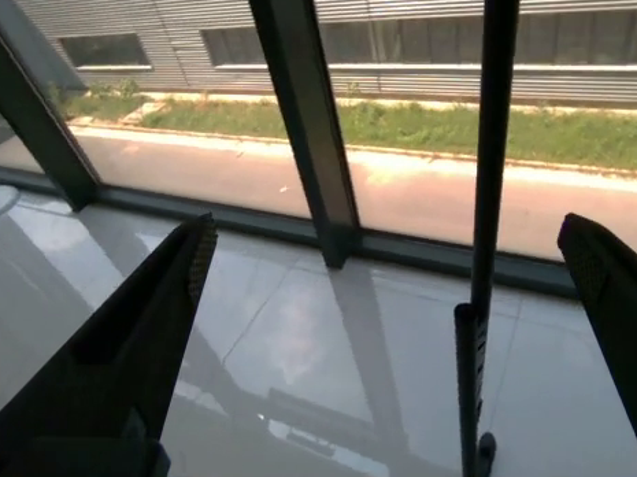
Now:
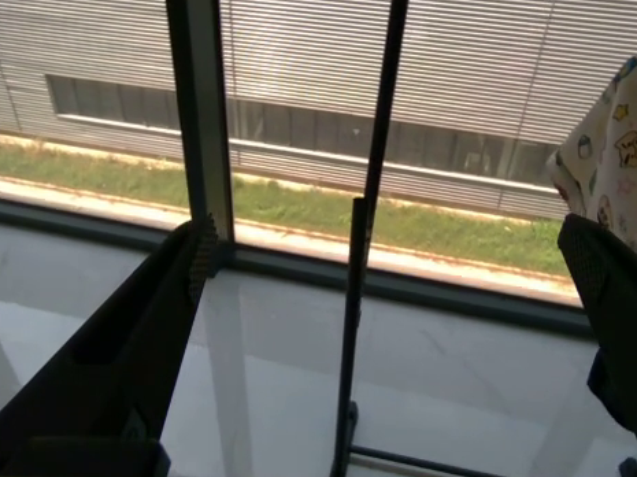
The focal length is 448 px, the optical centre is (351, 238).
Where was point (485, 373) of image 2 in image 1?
out of view
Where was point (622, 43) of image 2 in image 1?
out of view
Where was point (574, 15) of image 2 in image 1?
out of view
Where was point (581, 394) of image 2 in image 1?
out of view
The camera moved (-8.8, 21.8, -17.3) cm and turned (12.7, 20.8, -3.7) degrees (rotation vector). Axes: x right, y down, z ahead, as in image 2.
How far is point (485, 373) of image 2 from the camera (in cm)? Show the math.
Match in image 1: out of view, so can't triangulate
Depth ≈ 143.2 cm
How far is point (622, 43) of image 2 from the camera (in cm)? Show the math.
Match in image 1: out of view, so can't triangulate
Depth ≈ 116.2 cm
